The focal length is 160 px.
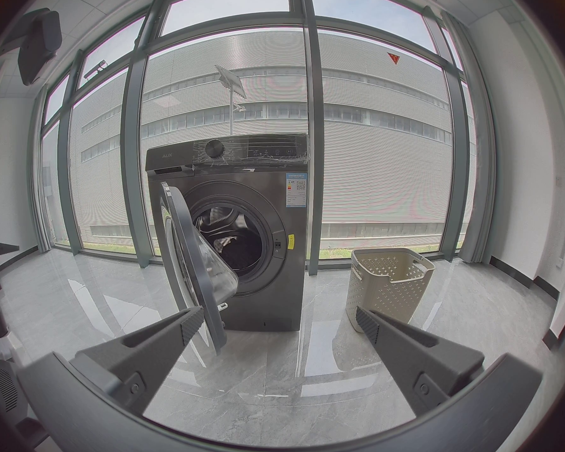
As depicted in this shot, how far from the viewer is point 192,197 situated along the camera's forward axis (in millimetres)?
513

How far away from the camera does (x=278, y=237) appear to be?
561 mm

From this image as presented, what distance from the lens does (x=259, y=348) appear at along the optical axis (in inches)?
24.10

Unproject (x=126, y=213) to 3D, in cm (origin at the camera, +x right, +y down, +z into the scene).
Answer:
(-147.7, -11.7, 116.9)

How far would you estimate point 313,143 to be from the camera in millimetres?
952

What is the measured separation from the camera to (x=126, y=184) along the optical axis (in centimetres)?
95.4

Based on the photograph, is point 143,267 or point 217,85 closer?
point 217,85

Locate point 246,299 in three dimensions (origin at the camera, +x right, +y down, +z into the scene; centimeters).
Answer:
(-14.4, 30.2, 62.9)

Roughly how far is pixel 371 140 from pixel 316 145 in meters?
0.469

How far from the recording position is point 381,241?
4.194ft

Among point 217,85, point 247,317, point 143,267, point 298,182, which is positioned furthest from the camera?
point 143,267

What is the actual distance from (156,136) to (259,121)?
0.864 meters

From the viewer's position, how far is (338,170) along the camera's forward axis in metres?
1.093

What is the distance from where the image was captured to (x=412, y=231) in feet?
4.141

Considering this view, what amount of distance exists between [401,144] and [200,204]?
1.438 m

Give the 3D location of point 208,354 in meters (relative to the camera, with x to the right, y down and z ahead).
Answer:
(-0.310, 0.553, 0.550)

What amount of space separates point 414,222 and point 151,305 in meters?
2.098

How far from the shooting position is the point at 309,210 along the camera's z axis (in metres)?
1.082

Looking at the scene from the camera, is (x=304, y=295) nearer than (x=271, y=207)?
No

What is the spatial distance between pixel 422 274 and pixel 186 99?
6.214ft

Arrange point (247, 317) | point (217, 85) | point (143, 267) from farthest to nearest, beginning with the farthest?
1. point (143, 267)
2. point (217, 85)
3. point (247, 317)

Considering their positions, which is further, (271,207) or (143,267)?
(143,267)

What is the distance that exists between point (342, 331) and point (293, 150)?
2.671ft
